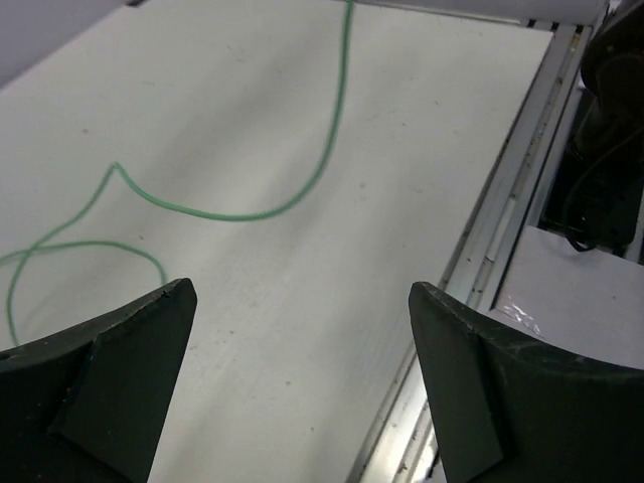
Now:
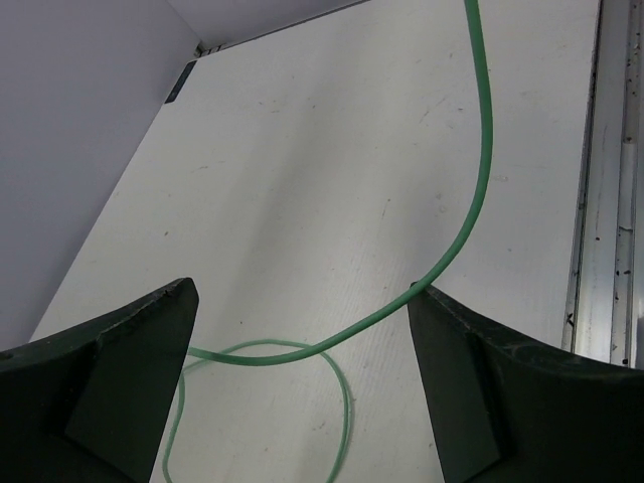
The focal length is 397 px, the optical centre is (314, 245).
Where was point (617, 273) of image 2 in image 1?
[473, 290]
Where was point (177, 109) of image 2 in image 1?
[139, 15]
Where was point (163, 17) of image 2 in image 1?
out of view
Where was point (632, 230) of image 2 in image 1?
[493, 262]
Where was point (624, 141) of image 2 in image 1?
[510, 196]
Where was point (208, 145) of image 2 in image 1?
[161, 64]
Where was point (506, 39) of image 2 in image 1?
[457, 85]
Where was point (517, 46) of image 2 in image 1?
[463, 95]
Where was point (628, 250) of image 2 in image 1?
[485, 275]
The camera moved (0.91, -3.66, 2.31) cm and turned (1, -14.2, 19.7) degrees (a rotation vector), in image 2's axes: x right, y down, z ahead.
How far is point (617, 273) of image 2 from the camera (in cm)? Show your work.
Match in image 1: (473, 290)
Lens distortion: small
Corrected for the turn = (473, 290) rotated by (-1, 14.2, -19.7) degrees = (610, 221)
Shift in y = 221 - 273 = -52 px
Pixels from centre = 221 - 245 = -24 px
Depth = (focal length * move down - pixels from centre * move ahead) / shift = (397 * (-3.66) - (-24) * 2.31) / (-52) = (-1453.02 - (-55.44)) / (-52) = -1397.58 / (-52) = 26.9 cm
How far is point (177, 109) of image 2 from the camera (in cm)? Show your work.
Match in image 1: (139, 15)
Lens distortion: small
Corrected for the turn = (139, 15) rotated by (-1, 14.2, -19.7) degrees = (188, 94)
Shift in y = 94 - 109 = -15 px
Pixels from centre = 94 - 245 = -151 px
Depth = (focal length * move down - pixels from centre * move ahead) / shift = (397 * (-3.66) - (-151) * 2.31) / (-15) = (-1453.02 - (-348.81)) / (-15) = -1104.21 / (-15) = 73.6 cm
